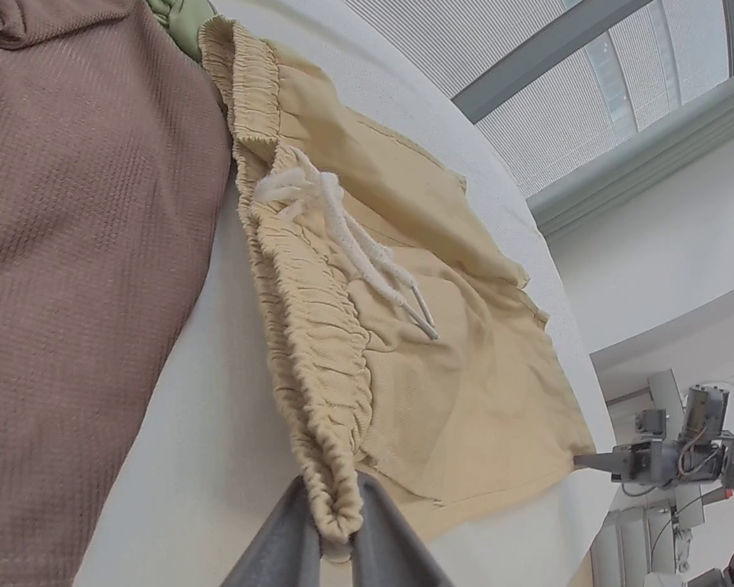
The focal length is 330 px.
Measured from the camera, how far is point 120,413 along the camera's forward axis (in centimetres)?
9.5

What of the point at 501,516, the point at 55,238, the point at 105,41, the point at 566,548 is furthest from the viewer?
the point at 566,548

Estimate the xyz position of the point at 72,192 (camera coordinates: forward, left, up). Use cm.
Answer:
(9.6, 11.4, 4.1)

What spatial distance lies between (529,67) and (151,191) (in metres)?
1.580

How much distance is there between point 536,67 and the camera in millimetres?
1145

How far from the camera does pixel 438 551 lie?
0.179m

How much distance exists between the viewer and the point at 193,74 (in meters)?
0.161

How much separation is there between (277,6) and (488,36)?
1185 mm

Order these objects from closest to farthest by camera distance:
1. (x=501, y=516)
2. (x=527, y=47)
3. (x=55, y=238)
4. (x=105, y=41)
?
(x=55, y=238) → (x=105, y=41) → (x=501, y=516) → (x=527, y=47)

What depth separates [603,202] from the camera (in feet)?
5.584

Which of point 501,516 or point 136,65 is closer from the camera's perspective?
point 136,65

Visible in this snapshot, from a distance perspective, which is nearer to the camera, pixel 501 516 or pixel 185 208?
pixel 185 208

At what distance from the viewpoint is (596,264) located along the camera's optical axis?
5.817ft

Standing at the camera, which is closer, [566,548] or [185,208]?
[185,208]

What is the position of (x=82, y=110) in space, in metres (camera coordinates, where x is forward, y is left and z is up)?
(0.101, 0.122, 0.083)

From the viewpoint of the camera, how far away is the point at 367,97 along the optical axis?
42.9 centimetres

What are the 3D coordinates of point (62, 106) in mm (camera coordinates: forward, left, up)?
(93, 126, 82)

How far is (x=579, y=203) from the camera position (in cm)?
169.0

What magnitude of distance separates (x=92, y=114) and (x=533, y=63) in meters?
1.595

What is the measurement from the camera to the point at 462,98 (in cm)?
135.1

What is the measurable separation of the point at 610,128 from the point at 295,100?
1.998 metres

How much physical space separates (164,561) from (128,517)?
0.021m

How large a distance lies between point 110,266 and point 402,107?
563 mm
